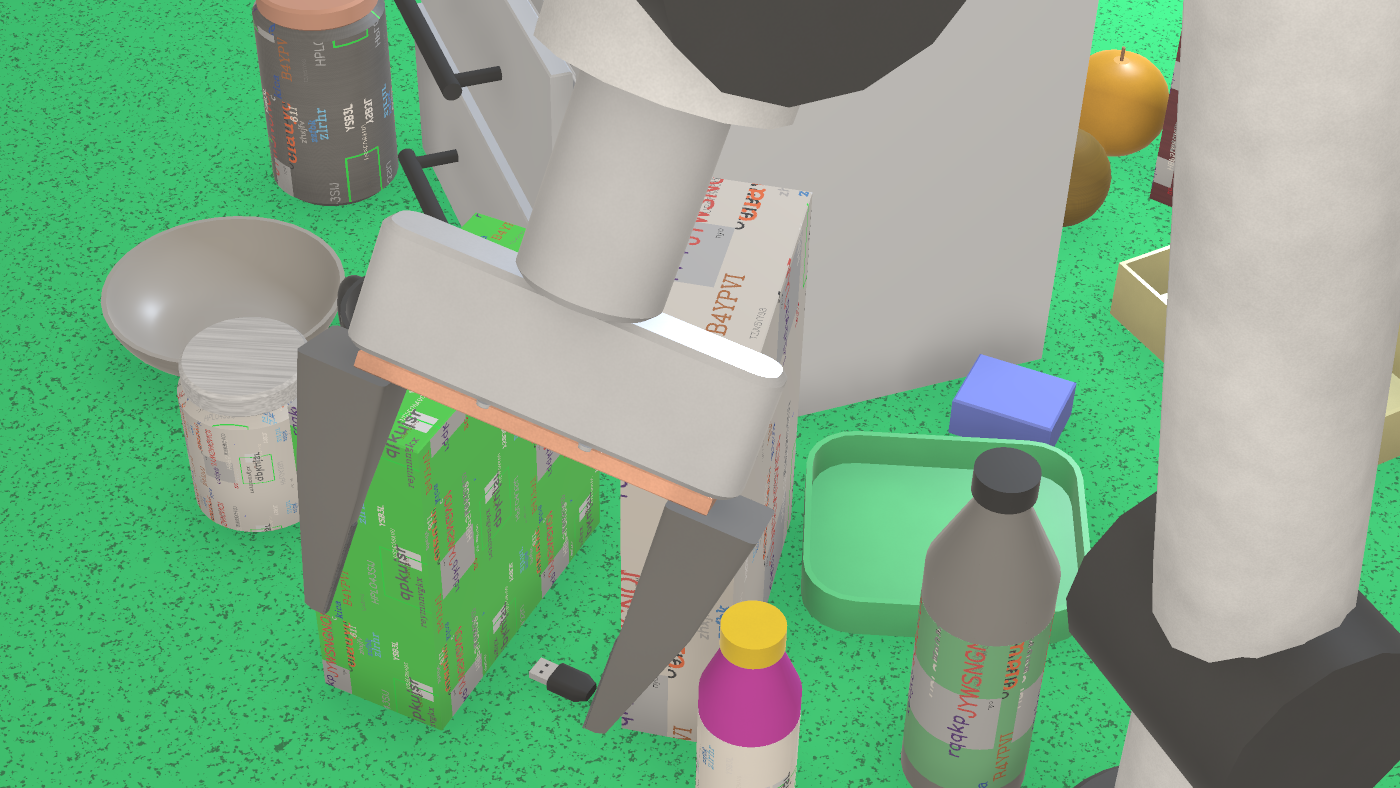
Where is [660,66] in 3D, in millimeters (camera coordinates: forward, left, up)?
(597, 11, 89)

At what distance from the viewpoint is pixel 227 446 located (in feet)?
3.827

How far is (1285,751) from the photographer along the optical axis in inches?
33.87

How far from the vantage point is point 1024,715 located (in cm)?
104.3

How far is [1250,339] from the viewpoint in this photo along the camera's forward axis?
741mm

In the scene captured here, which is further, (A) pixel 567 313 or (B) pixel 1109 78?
(B) pixel 1109 78

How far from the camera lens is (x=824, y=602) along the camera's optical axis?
1160 millimetres

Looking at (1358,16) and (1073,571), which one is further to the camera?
(1073,571)

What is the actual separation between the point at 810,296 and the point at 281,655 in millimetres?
354

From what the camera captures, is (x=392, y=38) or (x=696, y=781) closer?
(x=696, y=781)

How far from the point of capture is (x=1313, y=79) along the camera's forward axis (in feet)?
2.166

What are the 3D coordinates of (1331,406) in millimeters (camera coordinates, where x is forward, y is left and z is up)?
(758, -219, -4)

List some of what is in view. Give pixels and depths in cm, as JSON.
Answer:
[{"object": "block", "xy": [1011, 403], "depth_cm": 127.0}, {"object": "bowl", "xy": [218, 283], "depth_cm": 137.0}]

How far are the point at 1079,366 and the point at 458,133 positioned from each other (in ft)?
1.338

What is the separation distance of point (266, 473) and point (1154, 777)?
50.9cm

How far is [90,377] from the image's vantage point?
1.312 m

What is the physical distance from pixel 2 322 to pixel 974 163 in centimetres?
60.3

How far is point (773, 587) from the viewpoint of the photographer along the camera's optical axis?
1.192 m
